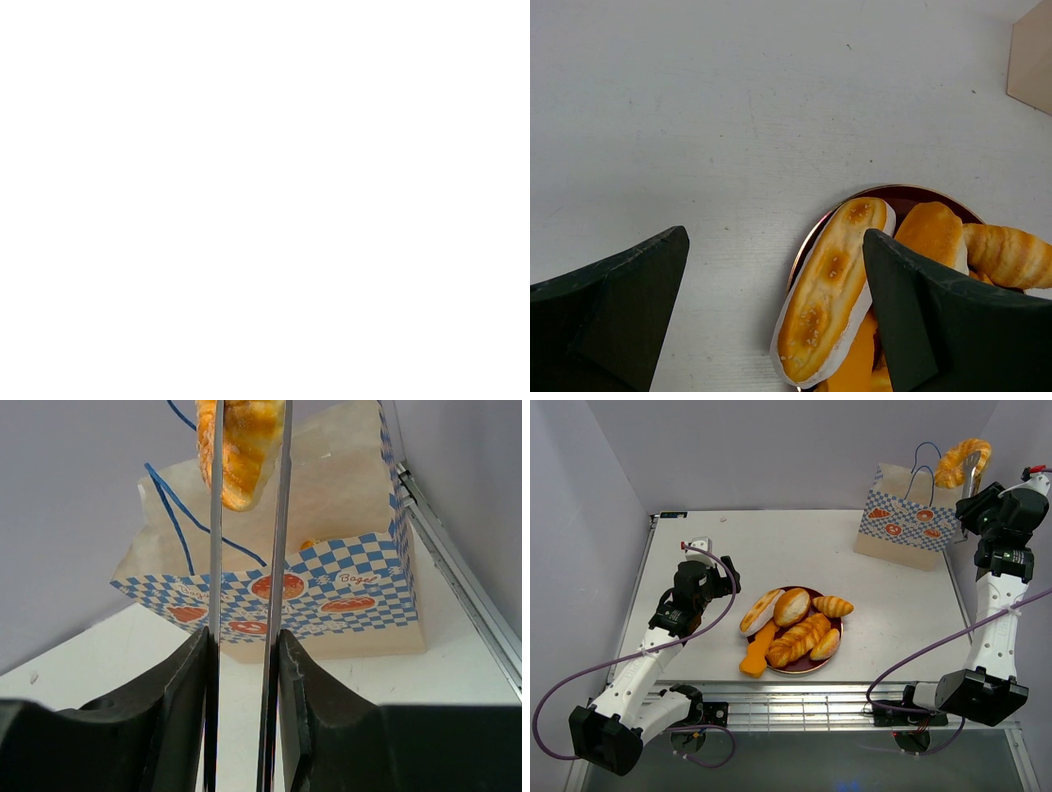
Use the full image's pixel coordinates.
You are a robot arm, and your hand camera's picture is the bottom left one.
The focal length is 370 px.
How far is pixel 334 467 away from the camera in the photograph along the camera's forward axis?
0.404 meters

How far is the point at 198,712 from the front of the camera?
109 millimetres

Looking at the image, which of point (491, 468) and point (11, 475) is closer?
point (491, 468)

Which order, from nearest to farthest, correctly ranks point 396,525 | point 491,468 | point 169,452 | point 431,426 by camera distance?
point 396,525 → point 491,468 → point 431,426 → point 169,452

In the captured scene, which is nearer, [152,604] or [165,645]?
[152,604]

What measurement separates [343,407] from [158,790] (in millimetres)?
362

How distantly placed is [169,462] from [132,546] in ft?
0.680

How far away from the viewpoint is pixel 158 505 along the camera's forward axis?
401mm

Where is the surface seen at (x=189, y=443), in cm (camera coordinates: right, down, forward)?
(-10.2, -21.8, 52.4)

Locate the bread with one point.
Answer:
(241, 420)

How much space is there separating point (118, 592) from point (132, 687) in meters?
0.704

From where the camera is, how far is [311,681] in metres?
0.092

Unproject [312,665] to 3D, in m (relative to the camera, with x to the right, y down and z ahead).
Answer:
(0.014, 0.020, 0.104)

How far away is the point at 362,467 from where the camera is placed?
39.8cm

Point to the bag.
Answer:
[327,581]

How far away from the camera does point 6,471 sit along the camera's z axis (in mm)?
491

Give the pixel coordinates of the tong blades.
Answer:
(280, 553)

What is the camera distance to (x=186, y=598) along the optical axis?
37.2 centimetres

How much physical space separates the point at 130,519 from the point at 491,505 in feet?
1.669

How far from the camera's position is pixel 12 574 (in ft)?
2.093
